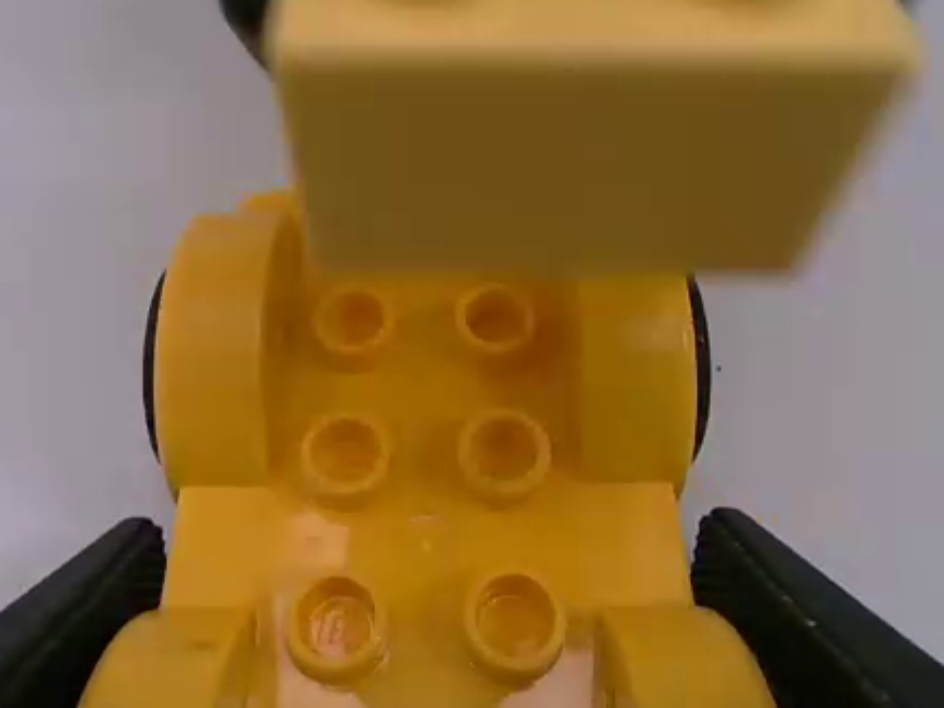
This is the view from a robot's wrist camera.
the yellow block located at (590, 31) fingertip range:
6.9 cm
